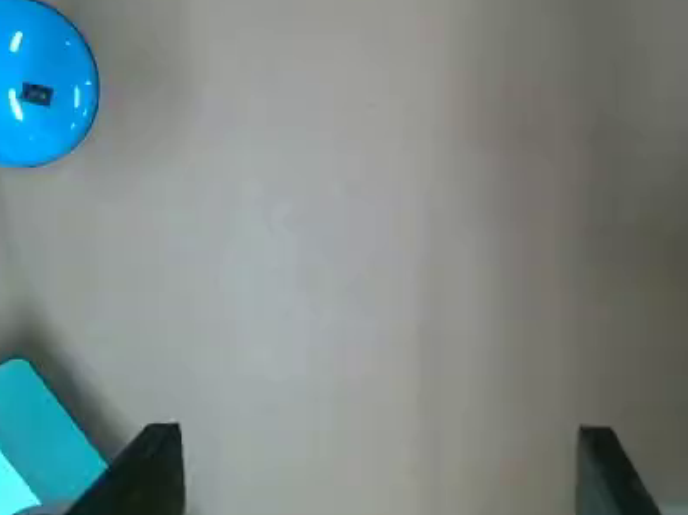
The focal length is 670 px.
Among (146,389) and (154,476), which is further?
(146,389)

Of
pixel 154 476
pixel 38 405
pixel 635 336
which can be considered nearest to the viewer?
pixel 154 476

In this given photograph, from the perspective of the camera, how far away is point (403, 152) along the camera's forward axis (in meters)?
0.568

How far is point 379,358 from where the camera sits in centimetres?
61.3

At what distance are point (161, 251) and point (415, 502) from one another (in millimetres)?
330

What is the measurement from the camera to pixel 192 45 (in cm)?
56.5

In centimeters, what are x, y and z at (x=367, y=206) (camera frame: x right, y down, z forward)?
(2.1, -4.5, 58.2)

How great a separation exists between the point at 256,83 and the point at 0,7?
8.31 inches

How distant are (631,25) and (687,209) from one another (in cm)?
16.7

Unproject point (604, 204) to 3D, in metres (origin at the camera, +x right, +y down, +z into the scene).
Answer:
(0.226, -0.046, 0.561)

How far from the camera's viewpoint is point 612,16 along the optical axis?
0.524 meters

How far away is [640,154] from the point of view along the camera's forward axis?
548 mm

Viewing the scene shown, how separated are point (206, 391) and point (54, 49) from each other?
321 mm

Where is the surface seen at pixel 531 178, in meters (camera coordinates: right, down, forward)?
(0.162, -0.068, 0.562)

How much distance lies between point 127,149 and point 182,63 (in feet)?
0.291

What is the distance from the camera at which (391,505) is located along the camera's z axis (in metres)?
0.647

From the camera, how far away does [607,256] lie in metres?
0.571

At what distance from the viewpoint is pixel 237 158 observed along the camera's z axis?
1.915 ft

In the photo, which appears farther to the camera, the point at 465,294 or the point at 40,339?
the point at 40,339

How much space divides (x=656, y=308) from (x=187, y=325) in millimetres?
420

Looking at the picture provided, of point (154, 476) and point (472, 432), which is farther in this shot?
point (472, 432)

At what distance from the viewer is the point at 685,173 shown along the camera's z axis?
54.8 cm

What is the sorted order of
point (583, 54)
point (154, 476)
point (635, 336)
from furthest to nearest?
1. point (635, 336)
2. point (583, 54)
3. point (154, 476)
